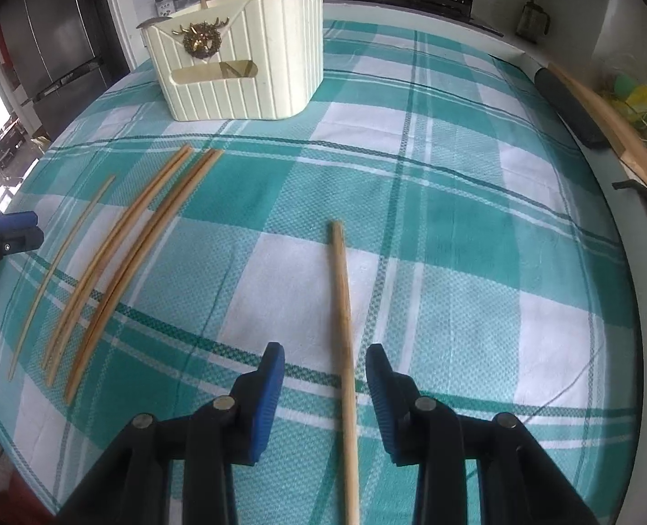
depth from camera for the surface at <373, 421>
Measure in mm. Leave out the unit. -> 123
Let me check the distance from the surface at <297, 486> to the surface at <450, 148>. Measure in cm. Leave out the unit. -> 28.0
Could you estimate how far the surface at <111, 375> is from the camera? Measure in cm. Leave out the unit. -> 12.9
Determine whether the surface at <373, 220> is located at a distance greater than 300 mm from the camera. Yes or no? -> No.
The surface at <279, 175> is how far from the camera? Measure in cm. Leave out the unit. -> 20.4
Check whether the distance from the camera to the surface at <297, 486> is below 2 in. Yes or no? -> No.
